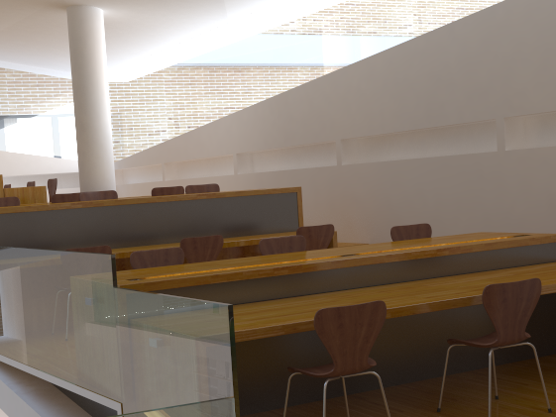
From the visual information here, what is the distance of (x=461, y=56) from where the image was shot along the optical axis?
297 inches

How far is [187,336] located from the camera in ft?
12.5

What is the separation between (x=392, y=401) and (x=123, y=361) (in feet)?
5.06

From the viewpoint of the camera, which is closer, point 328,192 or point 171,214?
point 171,214

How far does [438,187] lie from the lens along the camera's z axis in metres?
7.88

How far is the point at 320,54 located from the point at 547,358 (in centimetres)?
464

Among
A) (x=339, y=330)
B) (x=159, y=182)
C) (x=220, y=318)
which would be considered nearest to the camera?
(x=220, y=318)

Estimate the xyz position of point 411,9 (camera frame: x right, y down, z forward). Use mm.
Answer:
(1201, -1801, 8211)

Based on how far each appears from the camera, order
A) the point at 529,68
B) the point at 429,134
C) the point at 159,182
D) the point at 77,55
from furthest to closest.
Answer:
the point at 159,182
the point at 77,55
the point at 429,134
the point at 529,68

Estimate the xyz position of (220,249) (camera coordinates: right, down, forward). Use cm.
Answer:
(-47, 33, 713)

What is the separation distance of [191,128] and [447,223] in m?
5.30

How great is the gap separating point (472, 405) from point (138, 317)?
1.87 meters

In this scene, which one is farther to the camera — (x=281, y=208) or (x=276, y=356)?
(x=281, y=208)

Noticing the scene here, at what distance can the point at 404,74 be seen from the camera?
816 cm

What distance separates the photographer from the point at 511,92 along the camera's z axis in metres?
7.10

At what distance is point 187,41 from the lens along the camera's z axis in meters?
11.9

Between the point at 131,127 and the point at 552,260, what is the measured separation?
9236 mm

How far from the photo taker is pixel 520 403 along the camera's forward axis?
4.75 metres

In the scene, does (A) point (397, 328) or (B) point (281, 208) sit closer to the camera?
(A) point (397, 328)

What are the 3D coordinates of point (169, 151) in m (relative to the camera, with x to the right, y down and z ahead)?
(-1.55, -0.83, 12.60)

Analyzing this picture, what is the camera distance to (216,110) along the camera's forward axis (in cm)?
1156

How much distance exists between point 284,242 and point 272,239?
11cm

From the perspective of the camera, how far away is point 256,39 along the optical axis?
1058cm
